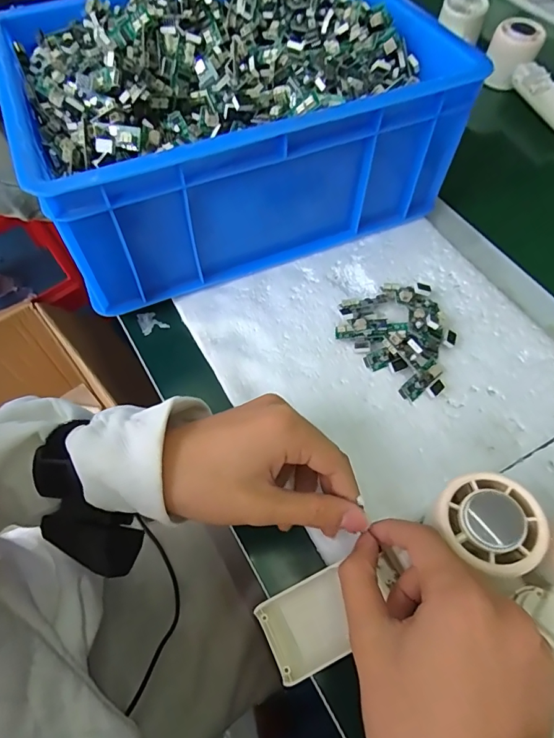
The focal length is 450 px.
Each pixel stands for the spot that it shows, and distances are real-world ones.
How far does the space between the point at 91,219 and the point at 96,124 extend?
69 millimetres

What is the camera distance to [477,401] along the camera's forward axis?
13.27 inches

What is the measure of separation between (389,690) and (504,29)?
67.4 cm

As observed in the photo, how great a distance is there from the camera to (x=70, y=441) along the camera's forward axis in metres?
0.240

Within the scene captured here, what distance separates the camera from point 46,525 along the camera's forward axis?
288 mm

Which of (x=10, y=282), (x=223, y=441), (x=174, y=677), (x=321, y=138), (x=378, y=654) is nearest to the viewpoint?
(x=378, y=654)

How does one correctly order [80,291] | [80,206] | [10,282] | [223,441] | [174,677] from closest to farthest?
[223,441] → [80,206] → [174,677] → [80,291] → [10,282]

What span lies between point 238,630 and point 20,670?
7.30 inches

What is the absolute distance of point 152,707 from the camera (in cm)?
33.9

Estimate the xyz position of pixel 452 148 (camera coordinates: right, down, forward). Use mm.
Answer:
(144, -181, 381)

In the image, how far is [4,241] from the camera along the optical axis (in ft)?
4.230

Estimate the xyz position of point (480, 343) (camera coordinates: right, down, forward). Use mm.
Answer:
(162, -20, 363)

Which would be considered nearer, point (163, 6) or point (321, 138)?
point (321, 138)

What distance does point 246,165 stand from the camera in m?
0.308

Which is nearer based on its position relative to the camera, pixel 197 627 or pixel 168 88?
pixel 168 88

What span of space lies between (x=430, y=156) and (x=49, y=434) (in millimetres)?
362

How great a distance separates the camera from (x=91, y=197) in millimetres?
281

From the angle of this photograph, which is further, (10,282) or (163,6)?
(10,282)

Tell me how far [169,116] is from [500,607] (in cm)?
36.1

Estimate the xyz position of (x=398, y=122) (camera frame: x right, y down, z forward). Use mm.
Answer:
(89, -180, 336)

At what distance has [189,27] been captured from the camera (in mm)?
365

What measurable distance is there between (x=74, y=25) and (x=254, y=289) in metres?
0.272

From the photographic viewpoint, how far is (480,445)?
0.319m
